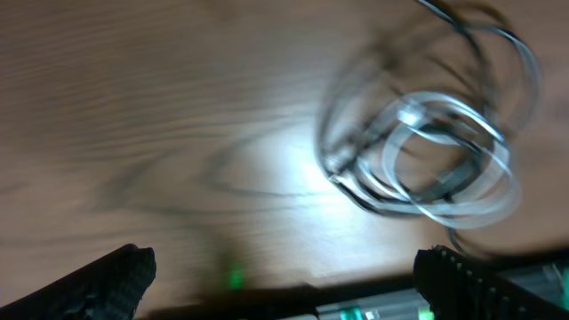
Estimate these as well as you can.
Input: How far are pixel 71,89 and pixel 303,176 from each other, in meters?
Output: 0.194
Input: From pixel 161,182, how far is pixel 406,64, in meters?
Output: 0.224
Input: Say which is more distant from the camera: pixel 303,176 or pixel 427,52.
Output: pixel 303,176
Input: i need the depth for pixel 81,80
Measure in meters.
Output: 0.213
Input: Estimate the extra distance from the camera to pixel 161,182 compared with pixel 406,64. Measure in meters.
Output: 0.042
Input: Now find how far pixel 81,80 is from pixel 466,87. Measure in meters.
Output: 0.292
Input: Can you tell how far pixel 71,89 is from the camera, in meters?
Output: 0.216
